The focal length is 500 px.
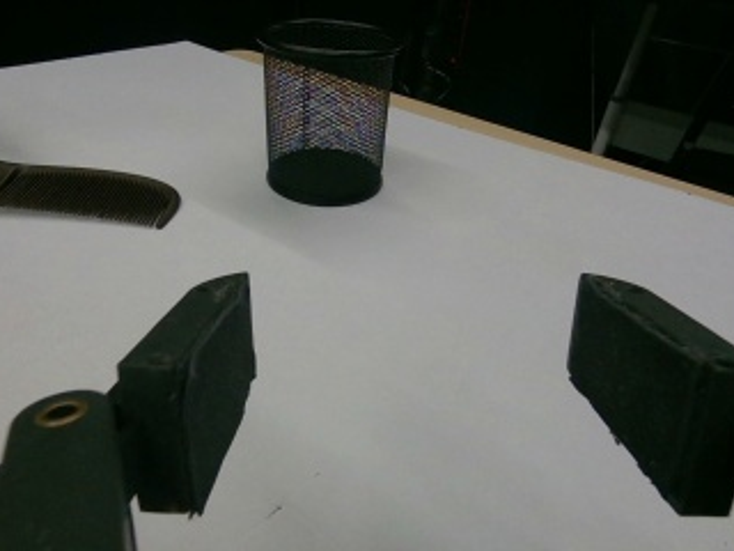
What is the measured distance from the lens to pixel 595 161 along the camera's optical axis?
0.491 meters

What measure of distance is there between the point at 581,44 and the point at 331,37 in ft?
5.243

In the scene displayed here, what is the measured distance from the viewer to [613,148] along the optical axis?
1581 millimetres

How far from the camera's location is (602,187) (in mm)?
391

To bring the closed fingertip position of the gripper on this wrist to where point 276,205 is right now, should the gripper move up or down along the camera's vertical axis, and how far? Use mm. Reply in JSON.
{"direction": "up", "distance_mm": 54}

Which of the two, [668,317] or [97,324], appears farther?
[97,324]

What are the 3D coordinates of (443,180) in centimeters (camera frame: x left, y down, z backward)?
(-5.8, -7.2, -37.7)

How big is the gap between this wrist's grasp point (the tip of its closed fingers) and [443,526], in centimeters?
9.5

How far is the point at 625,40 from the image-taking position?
153.2 cm

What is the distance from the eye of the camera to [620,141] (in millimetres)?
1550

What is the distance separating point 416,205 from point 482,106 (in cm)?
176.5

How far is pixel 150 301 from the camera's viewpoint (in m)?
0.243

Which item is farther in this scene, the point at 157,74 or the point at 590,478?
the point at 157,74

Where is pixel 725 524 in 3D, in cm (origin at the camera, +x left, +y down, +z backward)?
(-12.8, 8.8, -17.5)

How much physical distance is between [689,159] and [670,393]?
1.102 metres

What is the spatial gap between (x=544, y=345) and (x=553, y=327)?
1.6 cm

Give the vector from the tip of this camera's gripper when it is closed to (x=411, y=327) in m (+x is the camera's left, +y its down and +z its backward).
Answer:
(-0.013, 0.017, -0.133)

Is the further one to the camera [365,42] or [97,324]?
[365,42]

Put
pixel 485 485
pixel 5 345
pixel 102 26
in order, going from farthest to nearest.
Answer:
1. pixel 102 26
2. pixel 5 345
3. pixel 485 485

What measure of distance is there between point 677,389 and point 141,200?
12.10 inches

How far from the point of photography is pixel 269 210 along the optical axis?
322mm

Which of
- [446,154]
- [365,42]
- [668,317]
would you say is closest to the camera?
[668,317]

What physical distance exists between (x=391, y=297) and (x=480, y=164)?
0.196m

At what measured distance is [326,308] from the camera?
250 mm

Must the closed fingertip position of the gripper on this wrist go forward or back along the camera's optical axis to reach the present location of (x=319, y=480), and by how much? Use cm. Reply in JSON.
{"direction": "forward", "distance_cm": 6.4}

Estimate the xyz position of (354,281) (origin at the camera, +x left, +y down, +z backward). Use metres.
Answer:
(0.007, 0.003, -0.270)

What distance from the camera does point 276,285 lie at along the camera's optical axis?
261mm
